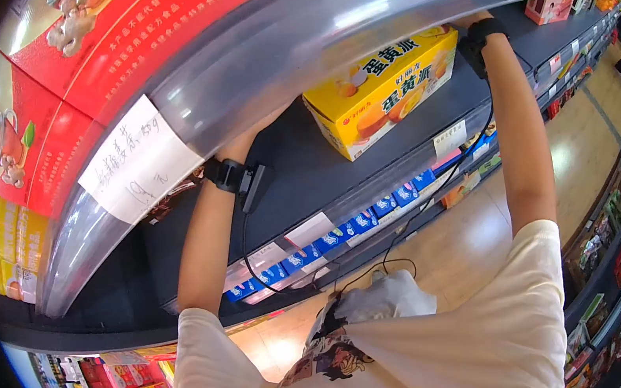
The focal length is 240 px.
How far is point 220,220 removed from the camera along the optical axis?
0.28m

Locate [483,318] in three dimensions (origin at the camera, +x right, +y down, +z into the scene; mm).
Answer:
(164, 125, 168)

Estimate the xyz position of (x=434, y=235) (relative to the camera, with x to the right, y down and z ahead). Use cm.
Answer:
(69.3, 24.1, 122.8)

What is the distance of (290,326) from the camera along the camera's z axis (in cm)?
144.3

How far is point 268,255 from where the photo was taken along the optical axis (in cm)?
35.3

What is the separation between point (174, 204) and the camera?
43.2 centimetres

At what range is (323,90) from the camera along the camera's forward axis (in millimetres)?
262

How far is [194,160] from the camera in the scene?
107mm

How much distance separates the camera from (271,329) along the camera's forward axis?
56.84 inches

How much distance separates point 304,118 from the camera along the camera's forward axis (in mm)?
337

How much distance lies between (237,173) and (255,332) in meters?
1.57

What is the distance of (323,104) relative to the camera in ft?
0.85

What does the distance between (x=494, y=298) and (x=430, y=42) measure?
12.23 inches

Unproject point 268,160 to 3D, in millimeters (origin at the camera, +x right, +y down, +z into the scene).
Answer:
(-59, -48, 339)

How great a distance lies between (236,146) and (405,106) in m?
0.23

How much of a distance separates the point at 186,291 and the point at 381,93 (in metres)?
0.35
